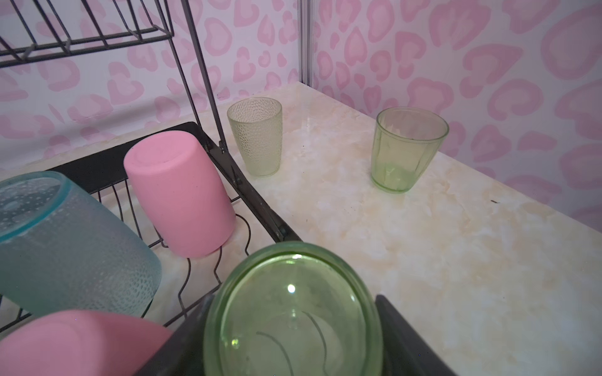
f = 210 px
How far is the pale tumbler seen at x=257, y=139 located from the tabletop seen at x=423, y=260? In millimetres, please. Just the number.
245
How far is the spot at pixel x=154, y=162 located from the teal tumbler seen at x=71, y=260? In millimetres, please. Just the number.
78
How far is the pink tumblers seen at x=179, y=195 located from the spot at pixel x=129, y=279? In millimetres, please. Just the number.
76
